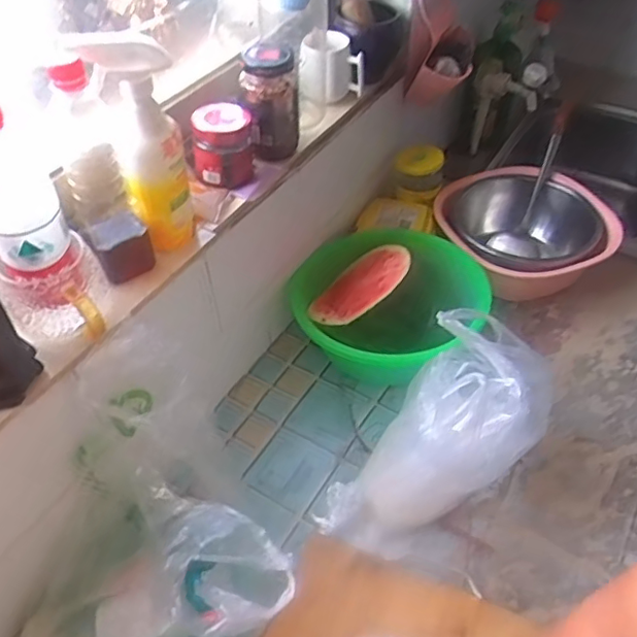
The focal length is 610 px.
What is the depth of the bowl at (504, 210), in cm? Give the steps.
Edges: (446, 220), (602, 220)
True span: about 26.6 cm
Apparent span = 602 - 446 = 156 px
Depth = focal length * true span / apparent span = 610 * 26.6 / 156 = 104.0 cm
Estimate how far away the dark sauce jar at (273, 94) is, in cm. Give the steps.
Edges: (266, 41), (272, 161)
True span: about 15.2 cm
Apparent span = sqrt((272 - 266)^2 + (161 - 41)^2) = 120 px
Depth = focal length * true span / apparent span = 610 * 15.2 / 120 = 77.3 cm
